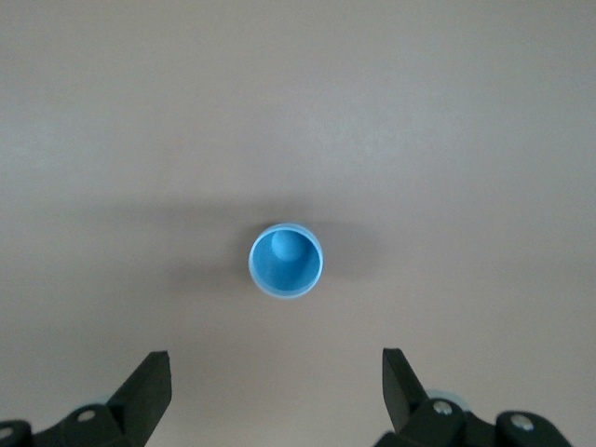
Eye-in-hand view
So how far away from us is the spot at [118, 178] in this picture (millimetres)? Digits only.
466
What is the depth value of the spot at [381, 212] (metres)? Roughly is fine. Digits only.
0.46
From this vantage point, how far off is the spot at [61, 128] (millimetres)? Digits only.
458
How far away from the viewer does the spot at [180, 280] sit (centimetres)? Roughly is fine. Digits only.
49
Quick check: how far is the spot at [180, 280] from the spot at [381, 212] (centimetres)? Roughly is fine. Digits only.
28
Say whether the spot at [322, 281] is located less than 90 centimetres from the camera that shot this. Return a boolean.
true
